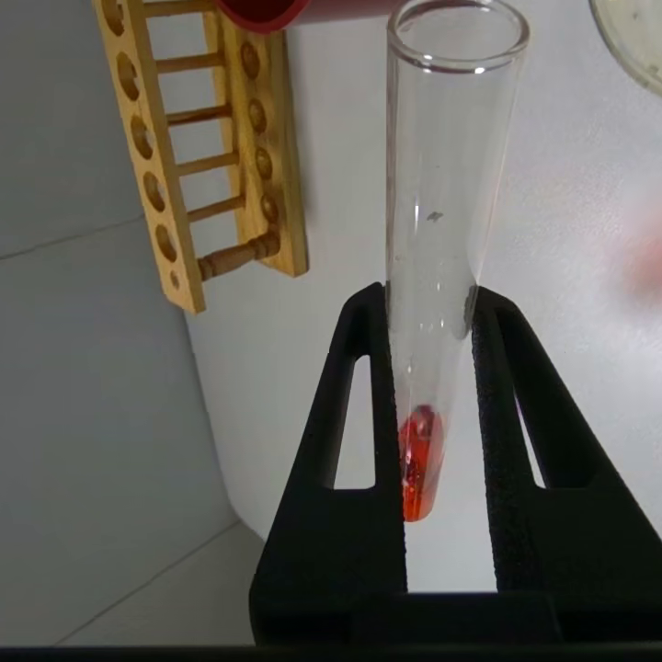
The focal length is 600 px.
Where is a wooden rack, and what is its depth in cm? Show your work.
Position in the image: (246, 62)
Edge pixels: (132, 159), (292, 120)
Span in pixels = √((292 − 132)² + (159 − 120)²) = 165 px
Real span ≈ 9.2 cm
Depth = focal length × real span / span in pixels = 600 × 9.2 / 165 = 33.5 cm
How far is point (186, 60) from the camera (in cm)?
33.5
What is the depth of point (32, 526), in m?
0.564
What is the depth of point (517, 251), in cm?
27.0
